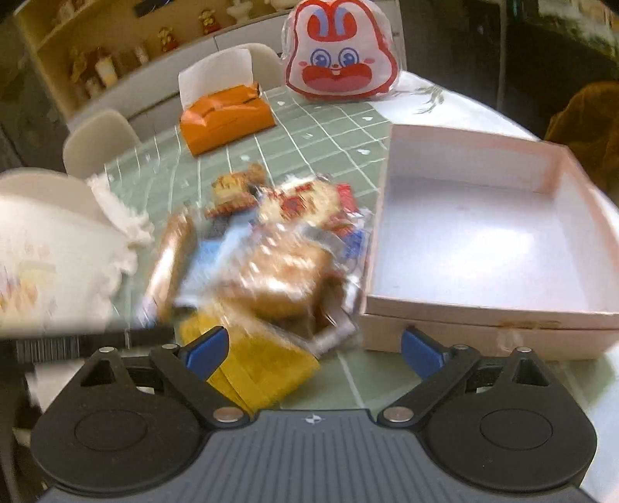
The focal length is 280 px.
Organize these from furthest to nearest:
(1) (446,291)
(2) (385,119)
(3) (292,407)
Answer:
(2) (385,119) → (1) (446,291) → (3) (292,407)

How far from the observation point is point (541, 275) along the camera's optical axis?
189mm

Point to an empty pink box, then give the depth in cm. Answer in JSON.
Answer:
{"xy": [484, 240], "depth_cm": 22.5}

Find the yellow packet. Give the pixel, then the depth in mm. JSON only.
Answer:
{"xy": [263, 368], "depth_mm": 179}

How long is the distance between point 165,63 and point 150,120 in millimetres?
277

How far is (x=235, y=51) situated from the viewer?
1.245ft

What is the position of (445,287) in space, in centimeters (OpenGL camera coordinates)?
(10.2, -2.0, -20.6)

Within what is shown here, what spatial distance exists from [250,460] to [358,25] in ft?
1.771

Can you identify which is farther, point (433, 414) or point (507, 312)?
point (507, 312)

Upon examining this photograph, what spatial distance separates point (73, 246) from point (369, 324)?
34.8 centimetres

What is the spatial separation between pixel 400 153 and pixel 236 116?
29.0 centimetres

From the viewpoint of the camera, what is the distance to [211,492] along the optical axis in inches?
1.33

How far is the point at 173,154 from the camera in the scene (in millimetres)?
492

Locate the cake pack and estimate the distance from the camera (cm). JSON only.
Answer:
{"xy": [286, 267], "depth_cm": 18.2}

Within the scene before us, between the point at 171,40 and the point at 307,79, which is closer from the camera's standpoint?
the point at 307,79

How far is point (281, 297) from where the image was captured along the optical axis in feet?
0.549

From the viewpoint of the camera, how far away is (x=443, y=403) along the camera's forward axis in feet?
0.198

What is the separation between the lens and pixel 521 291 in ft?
0.613

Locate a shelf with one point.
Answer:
[97,66]

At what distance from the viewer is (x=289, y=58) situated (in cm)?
43.2

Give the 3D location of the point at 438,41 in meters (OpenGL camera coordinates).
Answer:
(0.948, 1.659, -1.557)
